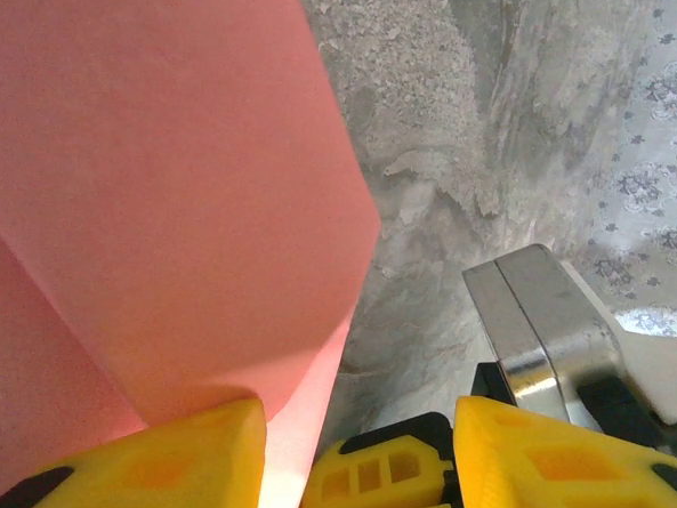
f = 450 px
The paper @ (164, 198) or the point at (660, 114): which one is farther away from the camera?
That's the point at (660, 114).

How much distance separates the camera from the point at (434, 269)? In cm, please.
I'd say 19.1 cm.

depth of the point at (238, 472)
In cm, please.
Around 7.4 cm.

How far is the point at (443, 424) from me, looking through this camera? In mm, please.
The point at (443, 424) sits about 146 mm away.

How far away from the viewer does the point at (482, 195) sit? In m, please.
Roughly 0.211 m.

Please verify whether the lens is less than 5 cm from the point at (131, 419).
no

